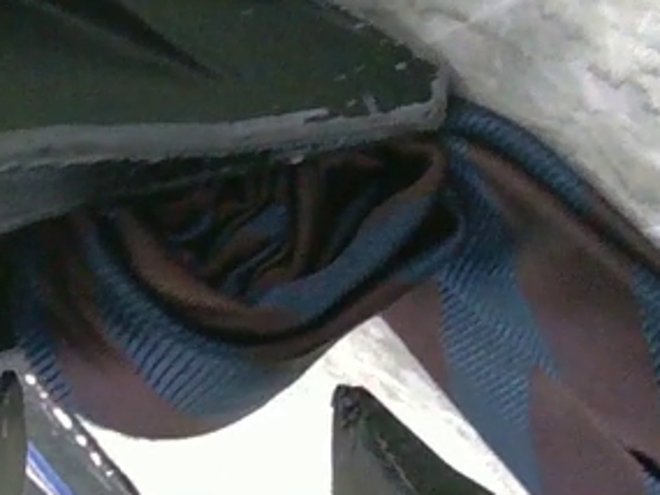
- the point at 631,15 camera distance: 5.5 in
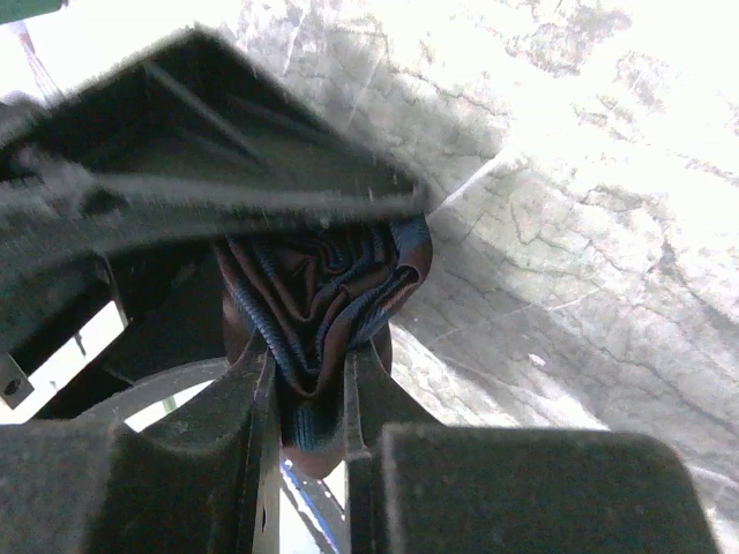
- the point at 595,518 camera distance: 1.2 in
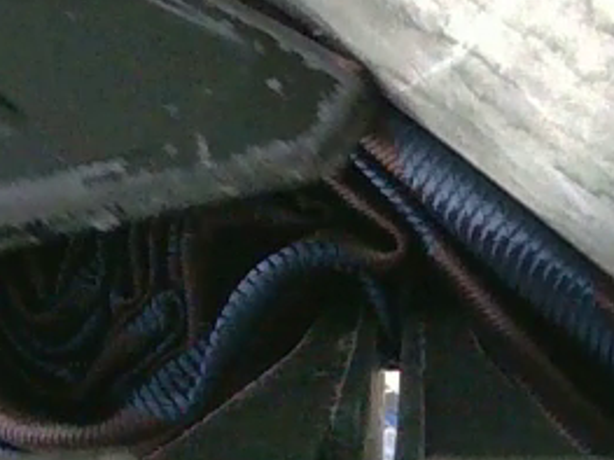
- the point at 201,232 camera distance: 5.7 in
